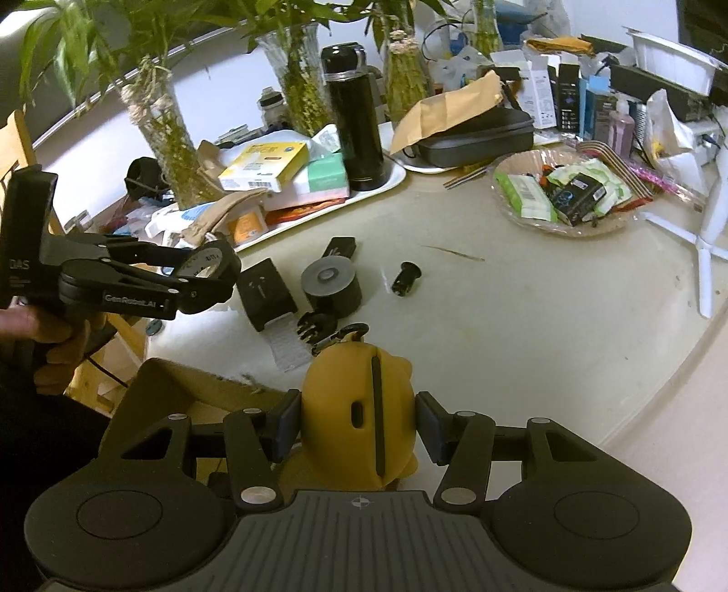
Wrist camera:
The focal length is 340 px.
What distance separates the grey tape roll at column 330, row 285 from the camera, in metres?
Maybe 0.335 metres.
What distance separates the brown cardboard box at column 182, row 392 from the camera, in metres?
Maybe 0.295 metres.
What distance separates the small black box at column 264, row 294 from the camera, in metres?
Maybe 0.357 metres.
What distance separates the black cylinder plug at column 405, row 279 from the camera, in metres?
Maybe 0.353 metres.
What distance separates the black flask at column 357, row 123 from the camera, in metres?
Maybe 0.441 metres.
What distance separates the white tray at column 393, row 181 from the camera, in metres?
Maybe 0.514 metres.
